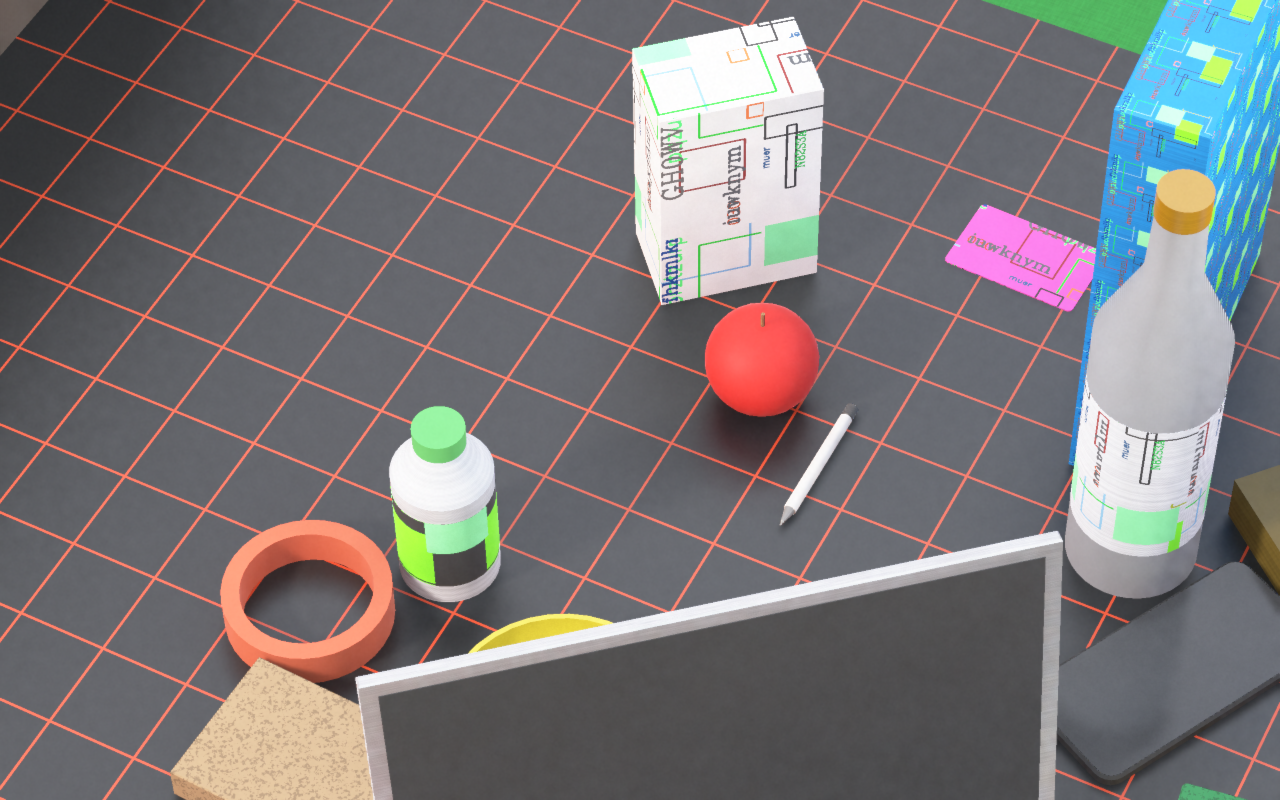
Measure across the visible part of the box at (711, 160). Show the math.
Physical span ≈ 11.1 cm
Endpoints: (635, 162), (820, 159)
Span in pixels = √((820 − 635)² + (162 − 159)²) = 185 px
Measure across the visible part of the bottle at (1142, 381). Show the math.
Physical span ≈ 7.4 cm
Endpoints: (1087, 372), (1225, 395)
Span in pixels = √((1225 − 1087)² + (395 − 372)²) = 140 px
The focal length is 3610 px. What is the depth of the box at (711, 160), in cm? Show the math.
Distance = focal length × physical span ÷ span in pixels = 3610 × 11.1 ÷ 185 = 216.6 cm
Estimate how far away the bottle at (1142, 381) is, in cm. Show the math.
Distance = focal length × physical span ÷ span in pixels = 3610 × 7.4 ÷ 140 = 190.8 cm
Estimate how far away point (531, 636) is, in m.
2.00
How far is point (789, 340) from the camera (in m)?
2.10
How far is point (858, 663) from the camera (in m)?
1.81
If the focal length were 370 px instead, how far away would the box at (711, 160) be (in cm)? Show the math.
Distance = focal length × physical span ÷ span in pixels = 370 × 11.1 ÷ 185 = 22.2 cm
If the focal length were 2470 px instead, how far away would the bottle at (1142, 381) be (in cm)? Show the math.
Distance = focal length × physical span ÷ span in pixels = 2470 × 7.4 ÷ 140 = 130.6 cm
